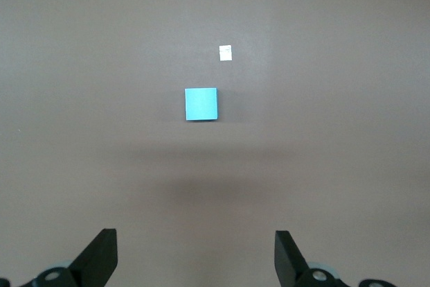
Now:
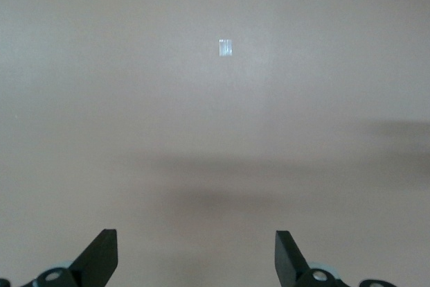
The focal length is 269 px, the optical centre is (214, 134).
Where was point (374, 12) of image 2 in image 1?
[362, 14]
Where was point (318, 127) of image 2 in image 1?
[315, 124]
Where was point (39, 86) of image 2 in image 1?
[40, 98]
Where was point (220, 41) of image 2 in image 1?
[220, 46]
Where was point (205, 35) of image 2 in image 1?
[205, 41]
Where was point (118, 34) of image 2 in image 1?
[118, 43]
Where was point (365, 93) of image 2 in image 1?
[357, 90]
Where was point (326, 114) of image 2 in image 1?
[322, 111]
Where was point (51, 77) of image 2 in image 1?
[52, 88]
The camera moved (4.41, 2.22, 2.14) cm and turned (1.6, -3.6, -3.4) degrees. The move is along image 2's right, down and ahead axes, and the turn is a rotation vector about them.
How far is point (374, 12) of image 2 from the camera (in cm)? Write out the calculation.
Match in image 1: (362, 14)
Lens distortion: small
Corrected for the turn = (362, 14) rotated by (-1.6, 3.6, 3.4) degrees = (390, 28)
Disparity in x = 390 - 374 = 16 px
Pixels from centre = 390 - 214 = 176 px
Depth = (focal length * move right - pixels from centre * move ahead) / disparity = (269 * 4.41 - 176 * 2.14) / 16 = (1186.29 - 376.64) / 16 = 809.65 / 16 = 50.6 cm
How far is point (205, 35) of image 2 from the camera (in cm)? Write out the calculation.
Match in image 1: (205, 41)
Lens distortion: small
Corrected for the turn = (205, 41) rotated by (-1.6, 3.6, 3.4) degrees = (227, 49)
Disparity in x = 227 - 205 = 22 px
Pixels from centre = 227 - 214 = 13 px
Depth = (focal length * move right - pixels from centre * move ahead) / disparity = (269 * 4.41 - 13 * 2.14) / 22 = (1186.29 - 27.82) / 22 = 1158.47 / 22 = 52.7 cm
